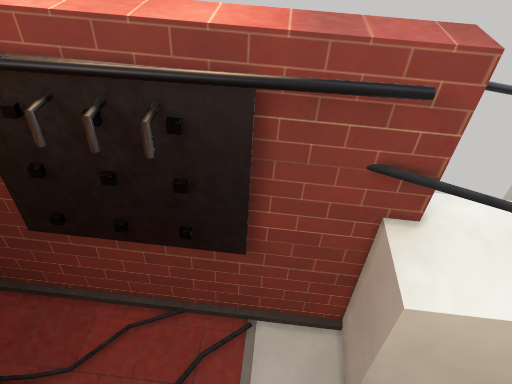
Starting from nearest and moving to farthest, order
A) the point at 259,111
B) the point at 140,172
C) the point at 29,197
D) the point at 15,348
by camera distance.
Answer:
the point at 259,111 < the point at 140,172 < the point at 29,197 < the point at 15,348

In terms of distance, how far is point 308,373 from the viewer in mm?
1839

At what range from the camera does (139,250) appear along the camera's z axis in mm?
1800

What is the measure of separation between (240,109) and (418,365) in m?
1.185

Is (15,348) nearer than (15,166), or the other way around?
(15,166)

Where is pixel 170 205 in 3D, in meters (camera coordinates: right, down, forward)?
(-0.345, 0.055, 1.478)

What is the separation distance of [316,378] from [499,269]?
100.1 cm

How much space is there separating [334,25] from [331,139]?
36.6cm

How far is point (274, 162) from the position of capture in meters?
1.376

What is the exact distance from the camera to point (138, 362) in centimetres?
183.6

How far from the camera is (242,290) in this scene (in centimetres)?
193.6

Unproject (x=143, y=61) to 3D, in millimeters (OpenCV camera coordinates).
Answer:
(-359, -417, 1169)

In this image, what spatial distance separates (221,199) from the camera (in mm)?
1430

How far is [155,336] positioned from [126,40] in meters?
1.484

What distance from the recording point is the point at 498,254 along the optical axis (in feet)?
4.546

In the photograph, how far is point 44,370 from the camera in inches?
70.21

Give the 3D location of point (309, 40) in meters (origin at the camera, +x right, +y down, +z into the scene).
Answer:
(0.157, -0.446, 1.077)

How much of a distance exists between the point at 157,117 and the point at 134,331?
128.1 centimetres

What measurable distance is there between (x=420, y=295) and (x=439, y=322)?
10.6cm

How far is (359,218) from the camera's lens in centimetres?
151.9

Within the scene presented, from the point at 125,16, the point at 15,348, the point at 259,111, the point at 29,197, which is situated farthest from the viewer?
the point at 15,348

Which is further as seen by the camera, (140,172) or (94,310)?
(94,310)

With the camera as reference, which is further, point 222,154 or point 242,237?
point 242,237
